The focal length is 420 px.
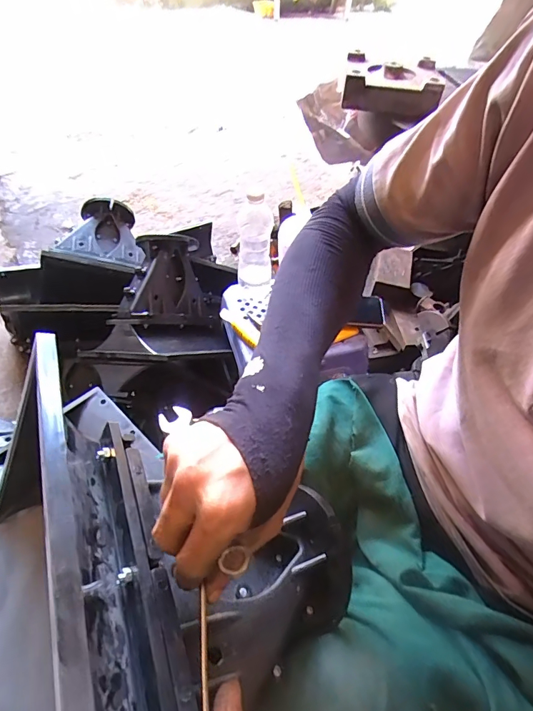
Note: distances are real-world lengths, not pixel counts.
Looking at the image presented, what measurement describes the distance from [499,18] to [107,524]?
3.883ft

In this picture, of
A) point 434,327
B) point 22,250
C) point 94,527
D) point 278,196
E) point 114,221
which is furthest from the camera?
point 278,196

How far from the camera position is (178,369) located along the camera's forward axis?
744 millimetres

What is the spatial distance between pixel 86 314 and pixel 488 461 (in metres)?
0.72

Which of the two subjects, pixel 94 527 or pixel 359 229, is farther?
pixel 359 229

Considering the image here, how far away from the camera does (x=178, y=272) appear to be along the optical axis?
804 mm

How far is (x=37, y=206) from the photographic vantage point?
154.3 centimetres

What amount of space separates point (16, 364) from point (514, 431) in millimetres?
1008

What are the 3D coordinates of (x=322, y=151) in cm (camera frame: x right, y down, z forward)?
(14.7, -53.3, 110.1)

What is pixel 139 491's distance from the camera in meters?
0.29

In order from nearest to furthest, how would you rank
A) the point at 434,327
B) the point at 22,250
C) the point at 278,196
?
1. the point at 434,327
2. the point at 22,250
3. the point at 278,196

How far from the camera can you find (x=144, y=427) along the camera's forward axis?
76.7 centimetres

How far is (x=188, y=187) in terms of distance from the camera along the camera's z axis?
1.59 meters

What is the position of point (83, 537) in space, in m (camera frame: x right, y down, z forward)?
(-0.106, 0.105, 0.244)

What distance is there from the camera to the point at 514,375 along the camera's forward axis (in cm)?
28.3

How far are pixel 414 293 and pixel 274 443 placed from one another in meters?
0.84

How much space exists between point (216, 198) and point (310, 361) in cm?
148.1

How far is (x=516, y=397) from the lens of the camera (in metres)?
0.28

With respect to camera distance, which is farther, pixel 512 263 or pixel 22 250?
pixel 22 250

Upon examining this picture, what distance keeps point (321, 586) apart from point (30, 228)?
1.56 m

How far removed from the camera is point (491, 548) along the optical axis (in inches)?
14.09

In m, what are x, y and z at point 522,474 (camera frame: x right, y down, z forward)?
(0.176, 0.082, 0.290)

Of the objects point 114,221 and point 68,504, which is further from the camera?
point 114,221
